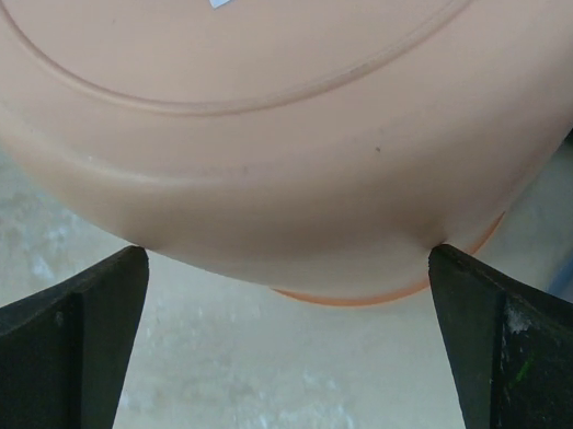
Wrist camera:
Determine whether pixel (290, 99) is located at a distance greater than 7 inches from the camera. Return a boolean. false
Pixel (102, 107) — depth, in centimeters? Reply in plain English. The camera sees pixel (102, 107) at a depth of 9.3 centimeters.
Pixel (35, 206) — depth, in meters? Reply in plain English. From the viewpoint of this photo, pixel (35, 206) is 0.427 meters away.
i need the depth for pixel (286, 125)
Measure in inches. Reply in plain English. Seen from the camera, pixel (286, 125) lies at a depth of 3.2 inches.
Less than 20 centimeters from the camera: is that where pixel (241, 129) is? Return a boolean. true
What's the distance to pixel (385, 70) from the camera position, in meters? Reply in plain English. The estimated depth of pixel (385, 70) from the camera is 0.080 meters.
